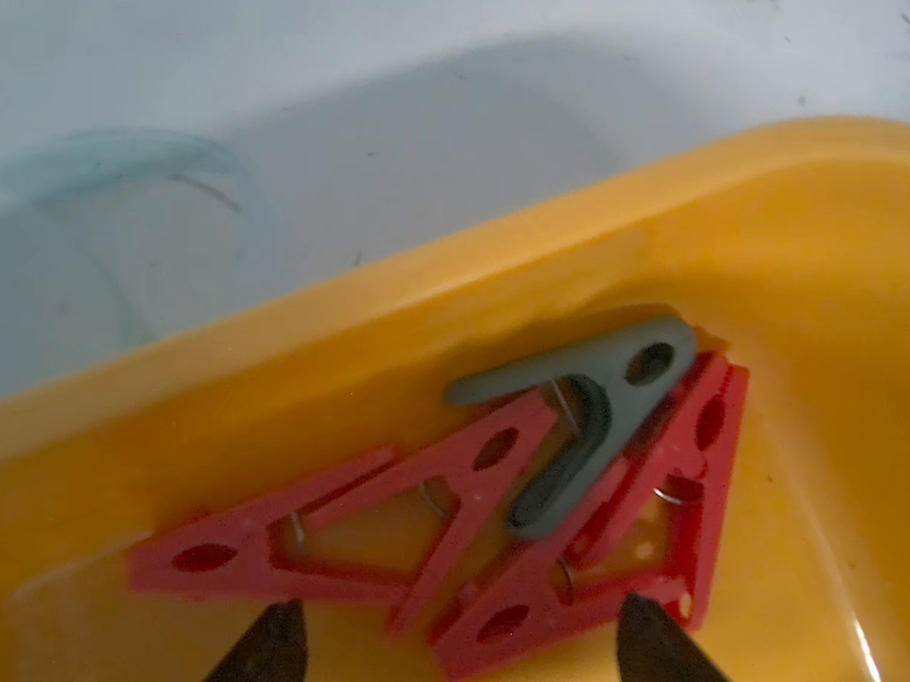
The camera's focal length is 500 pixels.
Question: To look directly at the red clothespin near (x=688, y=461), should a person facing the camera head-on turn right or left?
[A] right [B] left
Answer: [B] left

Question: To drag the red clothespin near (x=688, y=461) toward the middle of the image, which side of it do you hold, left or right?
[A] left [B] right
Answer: [A] left

